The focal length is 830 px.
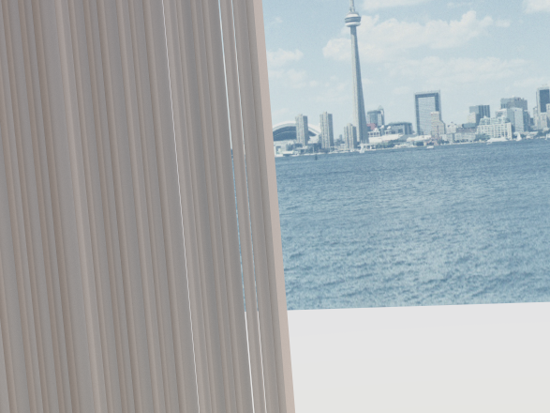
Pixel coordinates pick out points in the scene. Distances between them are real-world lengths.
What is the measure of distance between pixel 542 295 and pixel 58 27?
30068 millimetres

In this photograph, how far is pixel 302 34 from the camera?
3169 cm

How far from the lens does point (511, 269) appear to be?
30.0m

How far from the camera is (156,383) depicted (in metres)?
1.73

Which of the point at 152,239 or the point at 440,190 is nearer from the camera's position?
the point at 152,239

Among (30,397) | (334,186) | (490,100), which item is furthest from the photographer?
(334,186)

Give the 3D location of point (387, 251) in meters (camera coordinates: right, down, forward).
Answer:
(4.28, 1.69, 31.35)

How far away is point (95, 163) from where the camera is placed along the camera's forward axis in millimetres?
1703

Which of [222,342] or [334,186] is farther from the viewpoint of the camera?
[334,186]

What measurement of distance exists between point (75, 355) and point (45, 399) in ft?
0.33

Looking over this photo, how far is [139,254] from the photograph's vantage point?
5.74 ft

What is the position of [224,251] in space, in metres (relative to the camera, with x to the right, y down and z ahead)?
(-0.10, 0.09, 1.75)

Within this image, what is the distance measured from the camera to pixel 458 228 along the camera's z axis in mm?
30452

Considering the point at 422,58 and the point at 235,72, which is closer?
the point at 235,72

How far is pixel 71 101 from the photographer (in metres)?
1.67

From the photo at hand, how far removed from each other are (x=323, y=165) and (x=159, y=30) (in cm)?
3022

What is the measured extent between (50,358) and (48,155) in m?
0.40

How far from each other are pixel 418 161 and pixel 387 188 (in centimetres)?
154

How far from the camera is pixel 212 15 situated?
1.73 meters

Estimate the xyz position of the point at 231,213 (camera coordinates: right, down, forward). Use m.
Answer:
(-0.09, 0.01, 1.77)

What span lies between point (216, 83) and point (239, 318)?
19.5 inches

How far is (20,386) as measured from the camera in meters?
1.68

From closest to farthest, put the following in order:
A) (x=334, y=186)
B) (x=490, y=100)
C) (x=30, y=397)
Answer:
(x=30, y=397) < (x=490, y=100) < (x=334, y=186)
